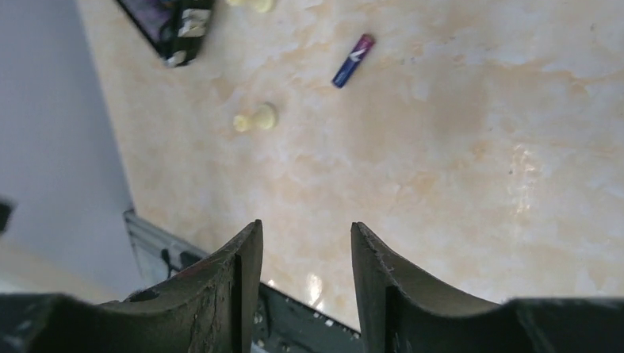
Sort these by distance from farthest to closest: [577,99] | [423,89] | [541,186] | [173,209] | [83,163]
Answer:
[83,163]
[173,209]
[423,89]
[541,186]
[577,99]

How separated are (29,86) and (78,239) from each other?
0.270m

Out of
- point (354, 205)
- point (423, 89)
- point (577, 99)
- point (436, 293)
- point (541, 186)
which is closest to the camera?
point (436, 293)

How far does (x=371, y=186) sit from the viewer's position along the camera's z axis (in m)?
0.285

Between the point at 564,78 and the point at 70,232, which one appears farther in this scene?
the point at 70,232

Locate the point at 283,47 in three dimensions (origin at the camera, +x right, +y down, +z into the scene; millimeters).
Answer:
(-24, -111, 296)

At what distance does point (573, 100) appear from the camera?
0.597 ft

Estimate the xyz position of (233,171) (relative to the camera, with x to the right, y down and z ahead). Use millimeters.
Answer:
(-91, -5, 402)

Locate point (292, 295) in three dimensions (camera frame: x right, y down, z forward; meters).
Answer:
(-0.022, 0.141, 0.406)

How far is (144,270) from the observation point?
70.3cm

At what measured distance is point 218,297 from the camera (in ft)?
0.251

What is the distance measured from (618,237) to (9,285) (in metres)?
0.312

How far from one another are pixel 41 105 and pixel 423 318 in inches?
26.68

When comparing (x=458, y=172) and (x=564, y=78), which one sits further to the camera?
(x=458, y=172)

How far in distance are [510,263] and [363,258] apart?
174 millimetres

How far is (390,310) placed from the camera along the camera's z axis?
7.3 centimetres

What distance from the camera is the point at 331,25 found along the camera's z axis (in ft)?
0.855

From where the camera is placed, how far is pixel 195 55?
363 mm

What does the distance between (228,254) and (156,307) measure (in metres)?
0.041

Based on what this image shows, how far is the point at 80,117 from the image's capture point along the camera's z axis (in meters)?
0.587

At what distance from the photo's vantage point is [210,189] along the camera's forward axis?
1.470ft

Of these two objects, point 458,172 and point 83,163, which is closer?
point 458,172

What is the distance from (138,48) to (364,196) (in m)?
0.364
